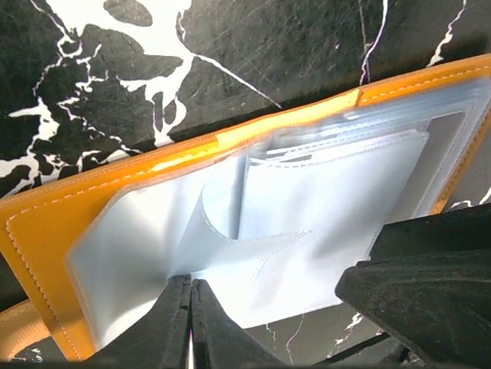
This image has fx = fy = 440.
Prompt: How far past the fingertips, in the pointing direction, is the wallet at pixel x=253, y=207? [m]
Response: 0.009 m

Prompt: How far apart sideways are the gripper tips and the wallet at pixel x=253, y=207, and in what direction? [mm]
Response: right: 20 mm

